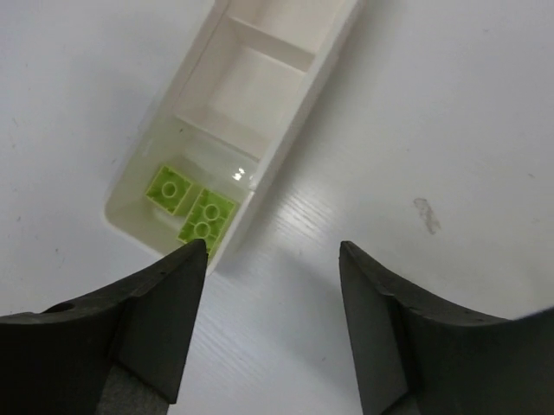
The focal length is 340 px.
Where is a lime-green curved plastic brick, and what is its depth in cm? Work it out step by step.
Location: (171, 190)
Endpoints: (153, 179), (191, 204)
Size in the image = √((191 − 153)² + (204 − 179)²) = 45 px
Actual size ≈ 3.8 cm
Depth = focal length × actual size / size in the image = 340 × 3.8 / 45 = 28.7 cm
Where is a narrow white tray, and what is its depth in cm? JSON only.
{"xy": [226, 123], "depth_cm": 29.3}
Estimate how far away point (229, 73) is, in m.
0.295
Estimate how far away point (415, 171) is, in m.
0.271
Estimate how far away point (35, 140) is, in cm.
32.6
